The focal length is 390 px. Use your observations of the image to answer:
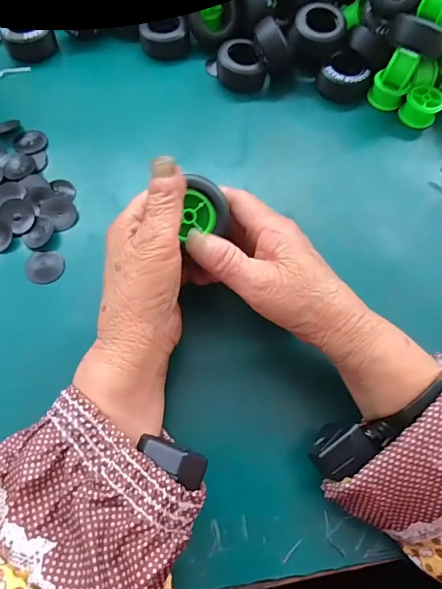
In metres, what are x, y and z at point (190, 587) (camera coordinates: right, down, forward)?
(-0.017, 0.167, 0.221)

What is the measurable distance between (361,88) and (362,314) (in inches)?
10.64

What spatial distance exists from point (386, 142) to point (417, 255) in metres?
0.11

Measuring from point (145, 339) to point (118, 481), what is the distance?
0.07m

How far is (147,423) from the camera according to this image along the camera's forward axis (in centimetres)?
21.7

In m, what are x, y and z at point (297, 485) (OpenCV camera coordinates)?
(0.050, 0.124, 0.250)

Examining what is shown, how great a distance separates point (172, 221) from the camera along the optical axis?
0.22 m

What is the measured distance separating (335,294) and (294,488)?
130 mm

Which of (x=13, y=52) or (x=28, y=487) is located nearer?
(x=28, y=487)

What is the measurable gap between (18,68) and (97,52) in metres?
0.08

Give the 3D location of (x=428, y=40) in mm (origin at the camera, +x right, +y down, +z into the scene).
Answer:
(177, -216, 328)

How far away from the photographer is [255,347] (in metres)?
0.29

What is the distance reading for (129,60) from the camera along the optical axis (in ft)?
1.29

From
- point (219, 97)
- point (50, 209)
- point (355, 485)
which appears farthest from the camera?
point (219, 97)

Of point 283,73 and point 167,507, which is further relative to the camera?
point 283,73

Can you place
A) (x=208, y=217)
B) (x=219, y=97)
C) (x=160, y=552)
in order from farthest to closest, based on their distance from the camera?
1. (x=219, y=97)
2. (x=208, y=217)
3. (x=160, y=552)

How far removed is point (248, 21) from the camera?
375 mm

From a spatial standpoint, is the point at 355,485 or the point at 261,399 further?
the point at 261,399

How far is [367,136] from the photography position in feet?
1.23

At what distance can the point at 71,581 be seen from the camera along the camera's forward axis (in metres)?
0.16

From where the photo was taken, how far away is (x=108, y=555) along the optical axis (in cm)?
16.2

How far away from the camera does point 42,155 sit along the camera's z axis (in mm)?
337

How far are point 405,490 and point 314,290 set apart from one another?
11.3cm
